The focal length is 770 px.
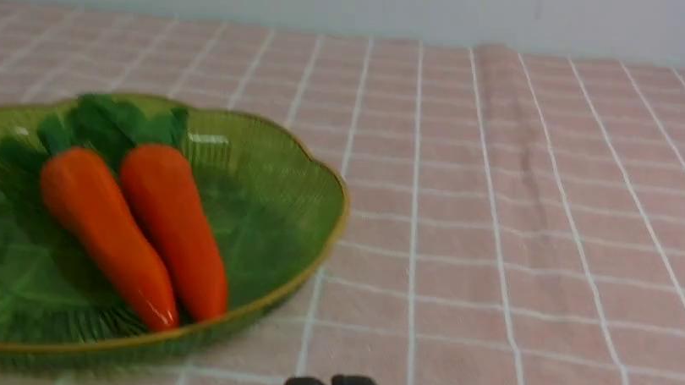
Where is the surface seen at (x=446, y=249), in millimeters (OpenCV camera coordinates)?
(59, 32, 438)

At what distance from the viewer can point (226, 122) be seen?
471 mm

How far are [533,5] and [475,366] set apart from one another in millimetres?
473

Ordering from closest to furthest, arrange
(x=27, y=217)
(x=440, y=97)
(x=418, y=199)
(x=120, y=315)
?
(x=120, y=315) < (x=27, y=217) < (x=418, y=199) < (x=440, y=97)

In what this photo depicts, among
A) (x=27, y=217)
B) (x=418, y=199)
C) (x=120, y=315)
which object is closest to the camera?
(x=120, y=315)

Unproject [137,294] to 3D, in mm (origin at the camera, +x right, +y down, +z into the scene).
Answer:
(-92, 46, 340)

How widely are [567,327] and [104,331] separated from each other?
225 millimetres

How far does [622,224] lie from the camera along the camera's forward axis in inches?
18.89

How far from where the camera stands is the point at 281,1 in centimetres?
75.1

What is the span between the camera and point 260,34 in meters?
0.741

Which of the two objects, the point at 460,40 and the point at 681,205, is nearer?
the point at 681,205

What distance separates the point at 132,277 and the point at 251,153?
13.6 cm

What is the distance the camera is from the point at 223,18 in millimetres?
763

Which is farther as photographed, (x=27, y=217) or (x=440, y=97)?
(x=440, y=97)

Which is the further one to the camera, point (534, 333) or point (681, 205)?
point (681, 205)

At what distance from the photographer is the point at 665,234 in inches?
18.65

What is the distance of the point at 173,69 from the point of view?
645mm

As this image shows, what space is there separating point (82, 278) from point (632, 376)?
0.883 feet

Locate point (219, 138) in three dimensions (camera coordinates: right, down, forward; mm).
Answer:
(-75, -33, 468)

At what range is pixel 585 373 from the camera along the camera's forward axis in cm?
35.5

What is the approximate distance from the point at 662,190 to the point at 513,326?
0.669 ft

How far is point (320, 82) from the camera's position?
0.648 metres

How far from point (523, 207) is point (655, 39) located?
0.344 metres
